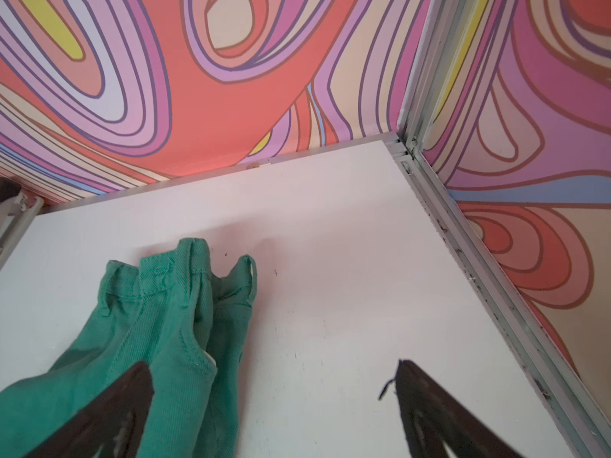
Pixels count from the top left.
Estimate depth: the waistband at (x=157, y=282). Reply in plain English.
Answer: I'd say 9.3 inches.
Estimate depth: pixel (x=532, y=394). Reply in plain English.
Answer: I'd say 9.7 inches.
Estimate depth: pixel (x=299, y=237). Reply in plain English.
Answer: I'd say 13.4 inches.
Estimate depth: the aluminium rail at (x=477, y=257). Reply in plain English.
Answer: I'd say 13.8 inches.
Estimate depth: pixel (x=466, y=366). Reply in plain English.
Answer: I'd say 10.2 inches.
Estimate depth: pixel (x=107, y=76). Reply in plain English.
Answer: I'd say 12.3 inches.
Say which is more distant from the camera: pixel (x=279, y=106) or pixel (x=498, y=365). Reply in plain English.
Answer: Pixel (x=279, y=106).
